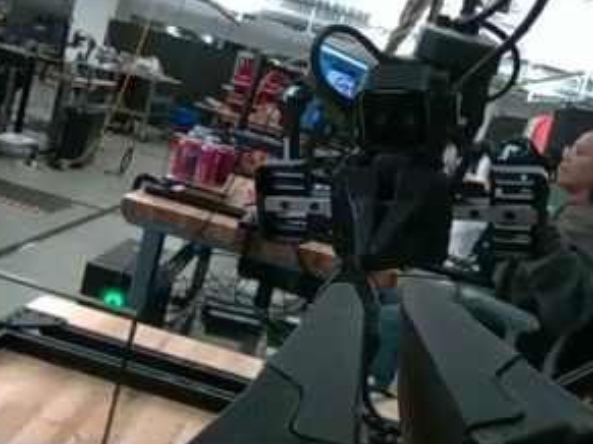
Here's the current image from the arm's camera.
Query: Please tell me the depth of the spot at x=43, y=66 as seen from the camera. In cm, please. Answer in JSON.
Result: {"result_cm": 560.3}
Query: For this image, determine the depth of the spot at x=433, y=243. In cm, please. Answer in JSON.
Result: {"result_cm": 40.0}
Query: How far away does the spot at x=416, y=304 sit from the point where this was shot? In cm, please. Answer in JSON.
Result: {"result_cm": 9.5}
Query: In terms of depth, which comes first from the camera: the spot at x=80, y=43 or the spot at x=371, y=214? Answer in JSON.
Result: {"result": "spot at x=371, y=214"}
Query: Between the spot at x=80, y=43 and the spot at x=433, y=243, how far is it? In cm, please. Answer in JSON.
Result: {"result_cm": 576.4}
Query: Depth estimate for the spot at x=439, y=113, please. In cm, please. Answer in JSON.
Result: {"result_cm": 42.2}
